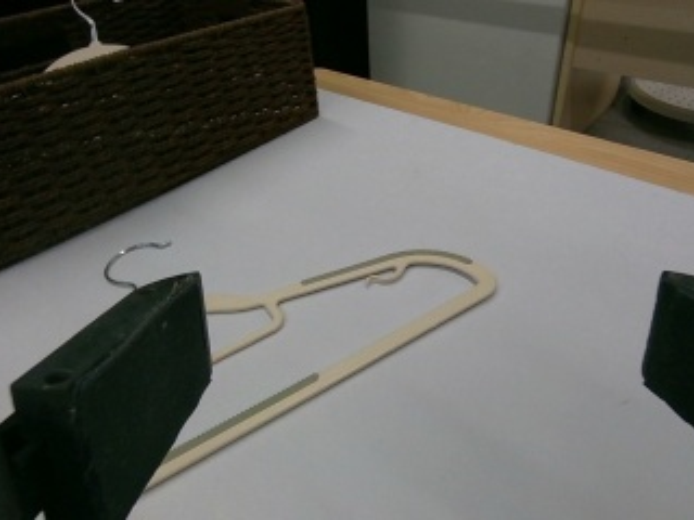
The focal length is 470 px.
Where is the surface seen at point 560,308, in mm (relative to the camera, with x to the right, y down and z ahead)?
(135, 31, 288)

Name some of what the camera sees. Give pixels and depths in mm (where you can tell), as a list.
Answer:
- basket [107,120]: 387 mm
- table hanger [358,315]

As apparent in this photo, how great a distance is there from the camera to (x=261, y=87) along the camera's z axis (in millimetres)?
472

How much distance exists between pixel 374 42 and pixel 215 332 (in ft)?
5.139

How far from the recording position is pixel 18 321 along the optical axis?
33.9cm

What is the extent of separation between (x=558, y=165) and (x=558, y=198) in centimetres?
5.4

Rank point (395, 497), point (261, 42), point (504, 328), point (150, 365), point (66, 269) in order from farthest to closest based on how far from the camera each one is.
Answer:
point (261, 42)
point (66, 269)
point (504, 328)
point (395, 497)
point (150, 365)

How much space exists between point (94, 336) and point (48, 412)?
0.013 metres

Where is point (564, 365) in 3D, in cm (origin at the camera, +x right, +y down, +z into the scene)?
(12.3, 5.9, 25.6)

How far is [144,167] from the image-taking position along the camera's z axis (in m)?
0.422

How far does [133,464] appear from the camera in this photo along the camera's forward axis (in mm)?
71

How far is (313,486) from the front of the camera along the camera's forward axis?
0.737 feet

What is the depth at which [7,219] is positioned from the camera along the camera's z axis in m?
0.371

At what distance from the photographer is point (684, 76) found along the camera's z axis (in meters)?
1.166

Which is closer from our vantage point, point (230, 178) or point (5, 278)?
point (5, 278)

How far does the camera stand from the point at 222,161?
47.4 cm

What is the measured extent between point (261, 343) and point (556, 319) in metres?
0.183

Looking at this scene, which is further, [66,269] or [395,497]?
[66,269]
